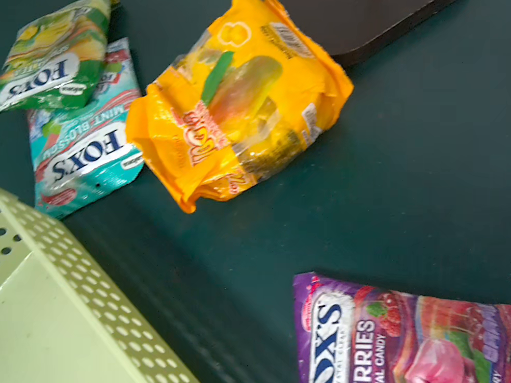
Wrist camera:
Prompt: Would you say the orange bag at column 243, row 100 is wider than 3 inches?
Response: Yes.

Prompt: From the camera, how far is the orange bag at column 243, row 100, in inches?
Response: 11.2

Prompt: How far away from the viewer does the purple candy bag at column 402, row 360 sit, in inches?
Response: 8.7

